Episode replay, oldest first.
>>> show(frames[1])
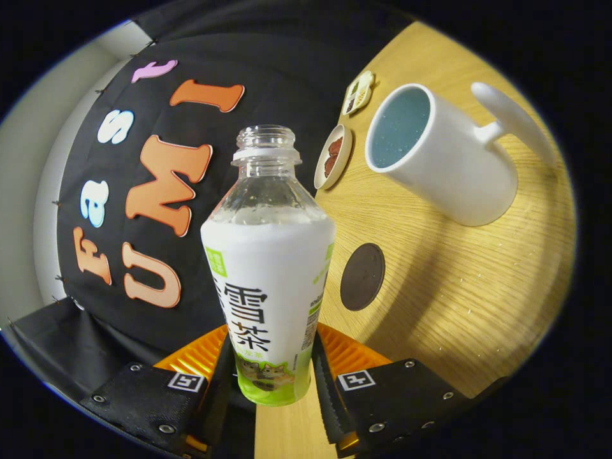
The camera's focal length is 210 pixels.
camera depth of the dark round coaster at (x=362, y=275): 30.8 cm.
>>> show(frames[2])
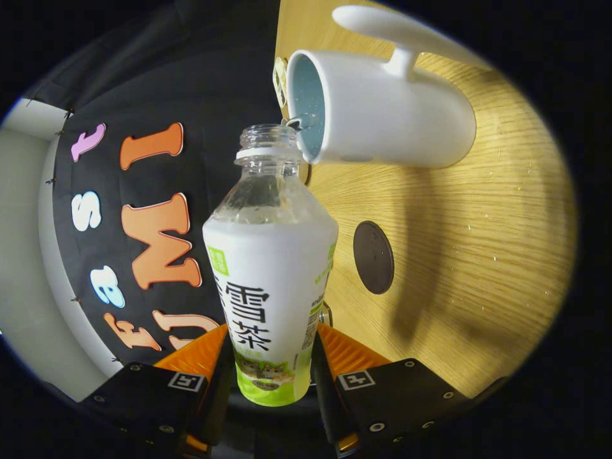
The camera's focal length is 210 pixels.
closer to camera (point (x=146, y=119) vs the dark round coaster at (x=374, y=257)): The dark round coaster at (x=374, y=257).
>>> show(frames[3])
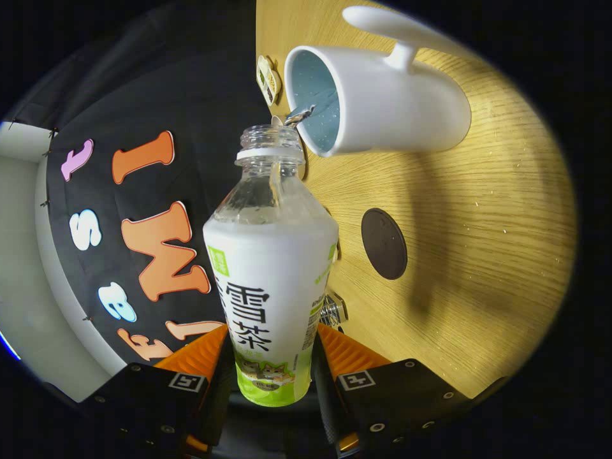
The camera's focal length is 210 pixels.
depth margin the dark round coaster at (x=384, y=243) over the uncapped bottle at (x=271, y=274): 23.1 cm.
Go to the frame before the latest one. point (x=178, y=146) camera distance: 57.3 cm.
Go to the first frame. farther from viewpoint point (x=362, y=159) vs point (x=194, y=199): Point (x=194, y=199).
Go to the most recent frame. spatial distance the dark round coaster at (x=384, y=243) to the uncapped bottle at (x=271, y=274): 26.7 cm.
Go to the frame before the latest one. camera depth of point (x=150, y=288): 60.2 cm.
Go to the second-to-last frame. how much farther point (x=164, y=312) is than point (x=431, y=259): 42.6 cm.
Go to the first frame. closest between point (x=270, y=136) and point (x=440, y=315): Point (x=270, y=136).
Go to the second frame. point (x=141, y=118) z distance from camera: 52.6 cm.
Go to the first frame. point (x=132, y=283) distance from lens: 61.7 cm.
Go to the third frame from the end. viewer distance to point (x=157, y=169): 56.3 cm.
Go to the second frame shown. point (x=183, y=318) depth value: 63.5 cm.
